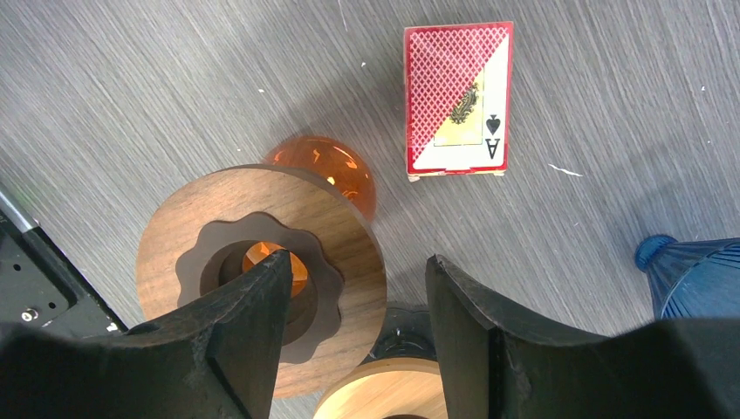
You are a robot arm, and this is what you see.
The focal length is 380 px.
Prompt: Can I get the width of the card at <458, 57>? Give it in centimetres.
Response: 6.3 cm

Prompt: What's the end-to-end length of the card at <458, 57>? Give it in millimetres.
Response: 90 mm

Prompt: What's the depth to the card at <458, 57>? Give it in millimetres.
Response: 230 mm

